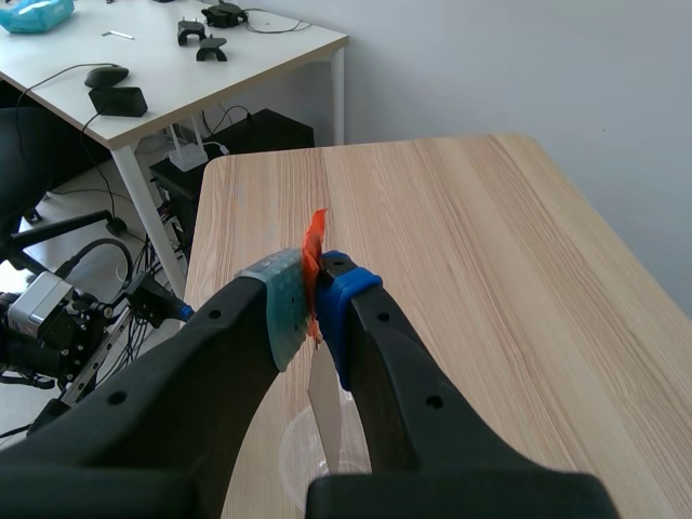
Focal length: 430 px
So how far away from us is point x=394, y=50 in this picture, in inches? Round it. 42 in
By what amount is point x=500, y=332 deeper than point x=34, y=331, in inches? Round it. 7 in
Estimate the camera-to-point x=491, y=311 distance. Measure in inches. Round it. 20 in
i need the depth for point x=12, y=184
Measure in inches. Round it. 46 in
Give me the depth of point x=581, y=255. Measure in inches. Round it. 22 in
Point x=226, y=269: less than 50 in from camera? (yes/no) Yes
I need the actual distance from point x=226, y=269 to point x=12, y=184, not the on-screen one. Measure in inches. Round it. 40 in
